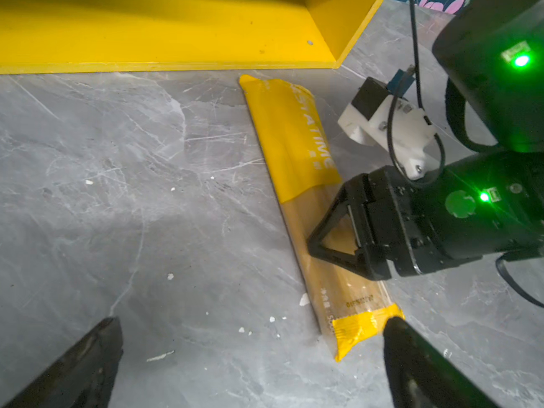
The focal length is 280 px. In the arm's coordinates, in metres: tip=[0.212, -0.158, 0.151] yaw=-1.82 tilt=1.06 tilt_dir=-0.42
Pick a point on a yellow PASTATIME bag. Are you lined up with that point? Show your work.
Yellow PASTATIME bag: at (353, 305)
Spot straight below the gripper: (195, 352)
Offset right in the image ~ 0.120 m
Offset up in the image ~ 0.030 m
Image right, in the arm's axes = (cos(yaw), sin(yaw)) = (cos(-1.82), sin(-1.82)) = (-0.247, -0.969)
Image up, in the arm's axes = (-sin(yaw), cos(yaw)) = (0.969, -0.247)
Move = offset right * image right + offset up * image up = 0.120 * (-0.247, -0.969) + 0.030 * (0.969, -0.247) = (-0.001, -0.124) m
Target = tip + move = (0.212, -0.158) + (-0.001, -0.124) = (0.211, -0.282) m
Length of the move = sqrt((-0.001)**2 + (-0.124)**2) = 0.124 m
Lined up (within 0.02 m)? 0.124 >= 0.02, so no
